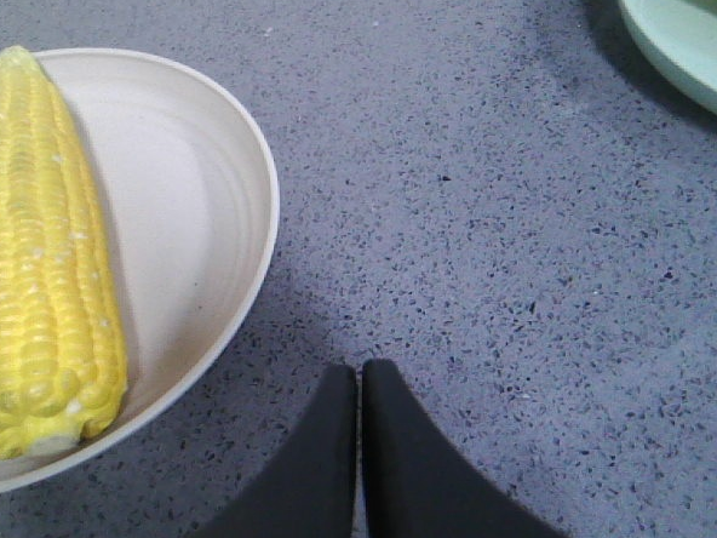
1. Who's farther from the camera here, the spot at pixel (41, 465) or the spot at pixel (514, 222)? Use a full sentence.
Given the spot at pixel (41, 465) and the spot at pixel (514, 222), the farther one from the lens is the spot at pixel (514, 222).
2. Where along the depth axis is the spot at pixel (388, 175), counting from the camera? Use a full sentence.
Seen from the camera, the spot at pixel (388, 175) lies at a depth of 25.2 cm.
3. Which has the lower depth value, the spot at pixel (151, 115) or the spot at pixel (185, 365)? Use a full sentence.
Of the spot at pixel (151, 115) and the spot at pixel (185, 365), the camera is closer to the spot at pixel (185, 365).
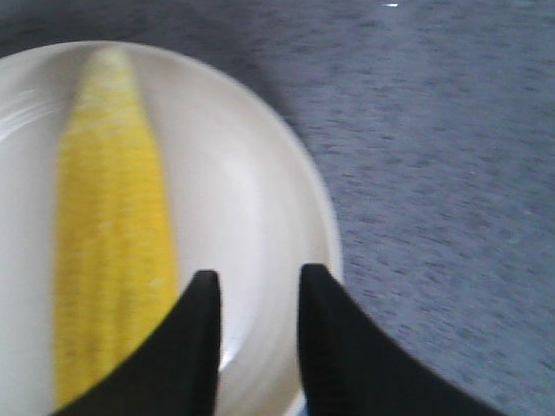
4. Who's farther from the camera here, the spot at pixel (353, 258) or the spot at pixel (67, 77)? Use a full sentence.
Given the spot at pixel (353, 258) and the spot at pixel (67, 77), the farther one from the lens is the spot at pixel (353, 258).
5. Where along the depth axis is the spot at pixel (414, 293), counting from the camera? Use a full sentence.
Seen from the camera, the spot at pixel (414, 293) lies at a depth of 24.3 cm.
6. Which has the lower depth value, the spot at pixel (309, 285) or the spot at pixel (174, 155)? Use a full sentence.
Of the spot at pixel (309, 285) and the spot at pixel (174, 155), the camera is closer to the spot at pixel (309, 285).
